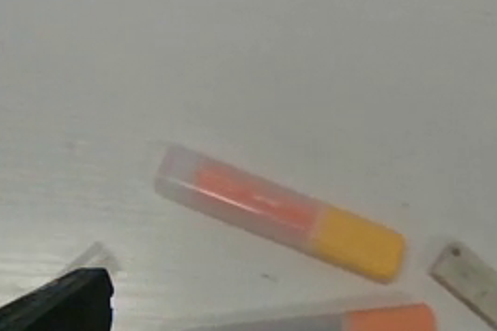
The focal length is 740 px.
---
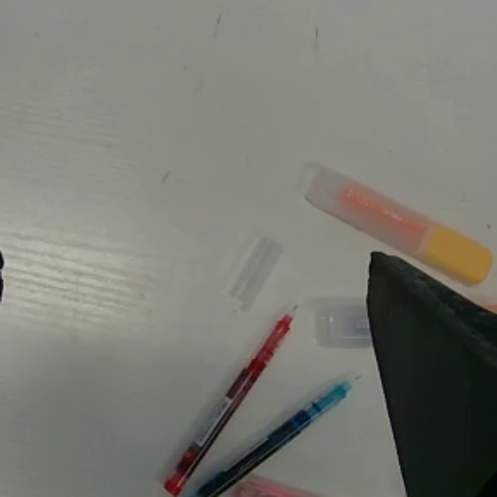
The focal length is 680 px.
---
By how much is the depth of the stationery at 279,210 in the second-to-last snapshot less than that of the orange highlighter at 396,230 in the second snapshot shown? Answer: 7.1 cm
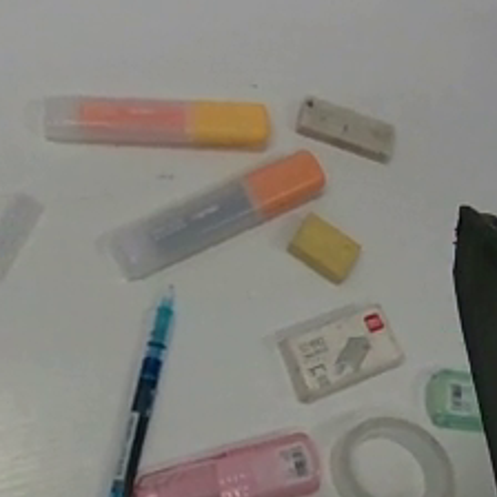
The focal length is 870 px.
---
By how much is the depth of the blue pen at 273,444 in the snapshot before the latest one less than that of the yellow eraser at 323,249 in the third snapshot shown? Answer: 7.7 cm
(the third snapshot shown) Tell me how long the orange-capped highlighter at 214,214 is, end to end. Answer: 11.6 cm
